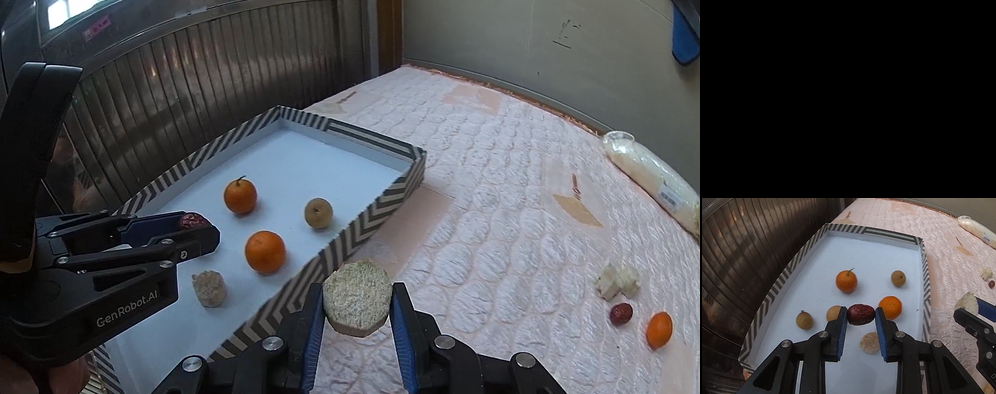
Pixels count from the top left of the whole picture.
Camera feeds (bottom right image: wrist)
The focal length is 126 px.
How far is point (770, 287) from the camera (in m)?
0.317
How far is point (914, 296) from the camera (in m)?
0.187
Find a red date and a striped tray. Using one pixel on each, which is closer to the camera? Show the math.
Red date: pixel (861, 315), depth ≈ 11.0 cm
Striped tray: pixel (784, 278), depth ≈ 17.9 cm
Compare the depths: 11.0 < 17.9
Closer to the camera: red date
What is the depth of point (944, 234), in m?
0.329
